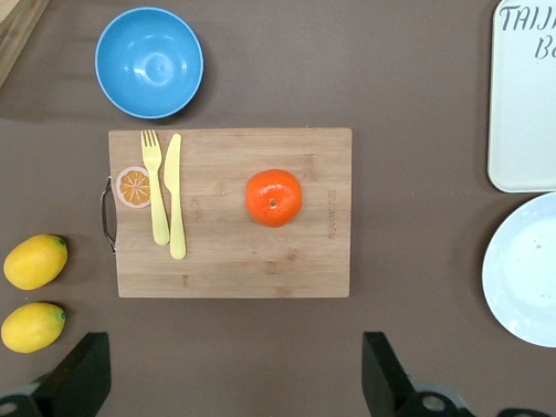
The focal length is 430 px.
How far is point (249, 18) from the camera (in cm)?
56.9
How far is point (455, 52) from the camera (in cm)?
57.0
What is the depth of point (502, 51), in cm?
56.6
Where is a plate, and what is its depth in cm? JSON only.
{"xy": [554, 266], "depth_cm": 60.4}
